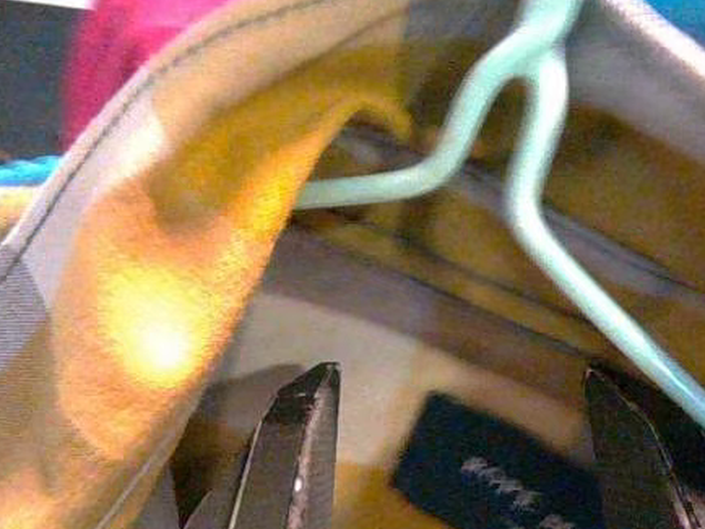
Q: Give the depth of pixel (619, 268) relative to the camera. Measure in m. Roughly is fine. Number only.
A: 0.09
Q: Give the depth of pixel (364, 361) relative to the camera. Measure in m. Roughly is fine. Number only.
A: 0.12
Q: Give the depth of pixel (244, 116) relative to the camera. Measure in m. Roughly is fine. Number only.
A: 0.08
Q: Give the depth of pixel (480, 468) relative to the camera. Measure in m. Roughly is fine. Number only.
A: 0.11
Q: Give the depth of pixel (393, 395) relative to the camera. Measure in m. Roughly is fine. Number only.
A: 0.12
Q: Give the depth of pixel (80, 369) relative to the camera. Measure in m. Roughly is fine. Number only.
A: 0.08
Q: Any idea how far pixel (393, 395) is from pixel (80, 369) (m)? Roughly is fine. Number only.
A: 0.06
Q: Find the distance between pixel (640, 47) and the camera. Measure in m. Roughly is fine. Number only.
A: 0.06
